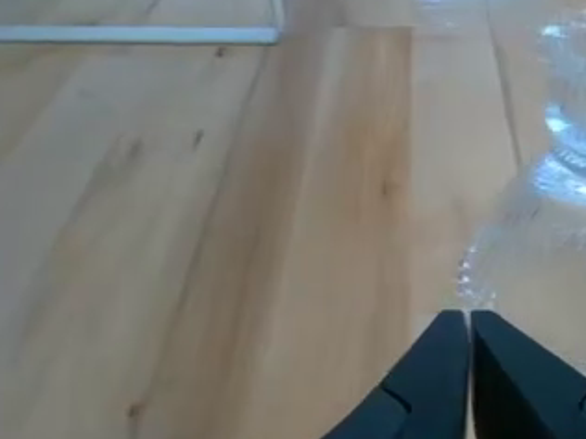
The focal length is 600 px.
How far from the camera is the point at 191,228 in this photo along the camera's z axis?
0.243 meters

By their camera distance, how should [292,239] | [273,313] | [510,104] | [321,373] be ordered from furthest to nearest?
[510,104]
[292,239]
[273,313]
[321,373]

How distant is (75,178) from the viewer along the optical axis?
27.9 cm

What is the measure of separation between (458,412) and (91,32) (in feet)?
1.202

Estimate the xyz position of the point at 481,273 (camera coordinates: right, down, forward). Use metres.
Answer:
(0.066, 0.019, 0.203)

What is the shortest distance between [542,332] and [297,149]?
13.7 cm

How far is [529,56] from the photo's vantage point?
1.012 ft

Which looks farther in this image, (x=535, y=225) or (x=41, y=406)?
(x=535, y=225)

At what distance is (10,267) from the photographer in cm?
24.2

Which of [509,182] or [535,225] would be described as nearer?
[535,225]

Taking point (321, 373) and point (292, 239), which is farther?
point (292, 239)

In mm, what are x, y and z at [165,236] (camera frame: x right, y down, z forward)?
(-47, 7, 243)

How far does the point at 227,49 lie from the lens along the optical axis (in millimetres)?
352

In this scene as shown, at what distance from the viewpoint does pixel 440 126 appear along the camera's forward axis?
0.891 ft

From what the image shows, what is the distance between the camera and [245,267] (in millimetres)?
223

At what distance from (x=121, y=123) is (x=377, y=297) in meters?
0.167

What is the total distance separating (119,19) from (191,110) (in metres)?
0.123

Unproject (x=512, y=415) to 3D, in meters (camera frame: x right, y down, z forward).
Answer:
(0.027, 0.025, 0.070)

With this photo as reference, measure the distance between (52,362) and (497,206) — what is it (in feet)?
0.537

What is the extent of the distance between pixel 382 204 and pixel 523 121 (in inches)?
3.36

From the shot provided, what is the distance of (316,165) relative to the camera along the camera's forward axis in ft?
0.862

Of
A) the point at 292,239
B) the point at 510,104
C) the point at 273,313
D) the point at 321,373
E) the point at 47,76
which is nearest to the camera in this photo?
the point at 321,373

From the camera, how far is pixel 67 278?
9.19 inches
